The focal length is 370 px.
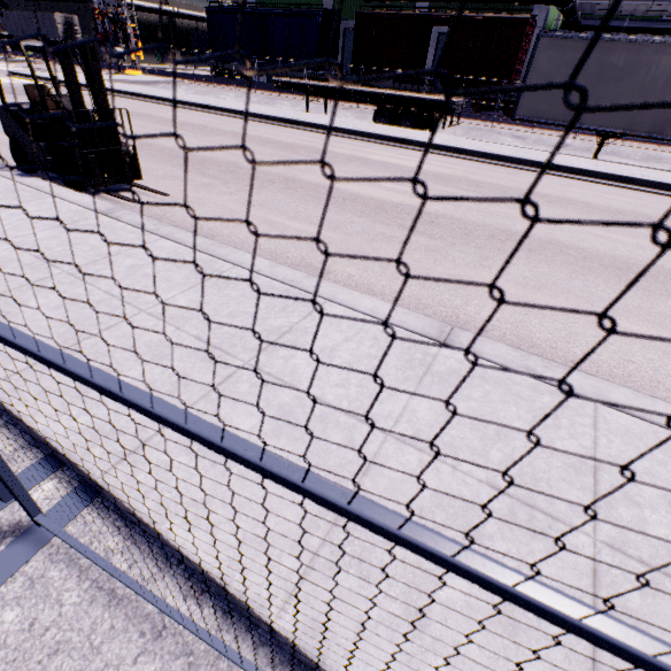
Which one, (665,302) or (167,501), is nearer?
(167,501)

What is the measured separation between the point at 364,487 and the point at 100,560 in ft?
4.56

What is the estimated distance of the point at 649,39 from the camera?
12.4 m

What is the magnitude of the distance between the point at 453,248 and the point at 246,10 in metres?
33.6

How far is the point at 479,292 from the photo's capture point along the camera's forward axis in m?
4.87

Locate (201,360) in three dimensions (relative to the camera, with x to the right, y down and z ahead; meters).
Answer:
(-1.08, 0.20, 2.93)

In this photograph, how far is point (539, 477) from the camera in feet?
7.66

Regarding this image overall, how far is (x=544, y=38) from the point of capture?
13.7 meters

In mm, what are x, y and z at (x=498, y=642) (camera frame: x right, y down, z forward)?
(713, 1352, 1623)

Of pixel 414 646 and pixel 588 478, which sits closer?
pixel 414 646

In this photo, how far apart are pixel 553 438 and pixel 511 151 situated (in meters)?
13.8

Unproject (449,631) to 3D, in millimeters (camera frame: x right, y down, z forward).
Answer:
(507, 1317, 1639)

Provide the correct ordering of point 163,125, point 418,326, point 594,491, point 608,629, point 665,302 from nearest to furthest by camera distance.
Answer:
point 608,629
point 594,491
point 418,326
point 665,302
point 163,125

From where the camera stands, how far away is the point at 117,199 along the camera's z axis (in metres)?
6.57

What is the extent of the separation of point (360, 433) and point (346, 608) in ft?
3.29

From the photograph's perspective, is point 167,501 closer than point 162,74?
Yes

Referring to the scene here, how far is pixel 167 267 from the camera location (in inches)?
163

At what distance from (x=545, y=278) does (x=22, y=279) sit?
6.44 meters

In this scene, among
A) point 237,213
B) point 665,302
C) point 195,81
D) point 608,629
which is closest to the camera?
point 608,629

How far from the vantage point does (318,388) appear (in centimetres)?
279

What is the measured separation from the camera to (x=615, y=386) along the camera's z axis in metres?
3.09

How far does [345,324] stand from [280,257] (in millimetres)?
2131

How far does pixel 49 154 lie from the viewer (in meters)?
6.71
